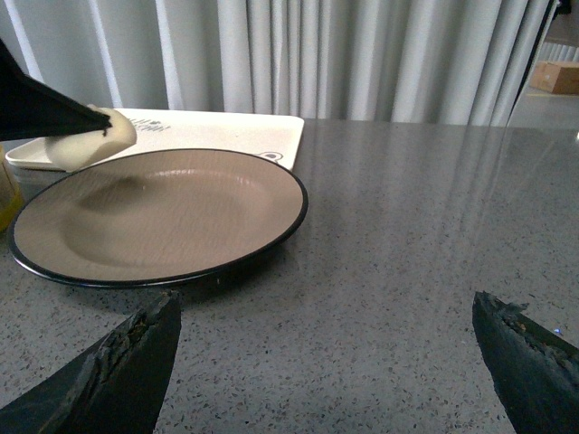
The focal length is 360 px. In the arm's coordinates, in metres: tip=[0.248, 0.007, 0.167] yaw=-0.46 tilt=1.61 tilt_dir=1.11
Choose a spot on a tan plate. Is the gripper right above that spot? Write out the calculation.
Tan plate: at (161, 217)
Spot straight below the gripper: below the picture
Offset right in the picture ≈ -0.126 m
Offset up in the picture ≈ 0.210 m
Picture right, in the arm's axes = (cos(yaw), sin(yaw)) = (cos(-0.46), sin(-0.46)) = (0.896, -0.444)
Picture up, in the arm's axes = (-sin(yaw), cos(yaw)) = (0.444, 0.896)
Move = offset right · picture right + offset up · picture up = -0.126 · (0.896, -0.444) + 0.210 · (0.444, 0.896) = (-0.020, 0.244) m
Target = tip + move = (0.248, 0.007) + (-0.020, 0.244) = (0.228, 0.251) m
Distance to move = √((-0.020)² + 0.244²) = 0.245 m
Lined up (within 0.02 m)? 0.245 ≥ 0.02, so no
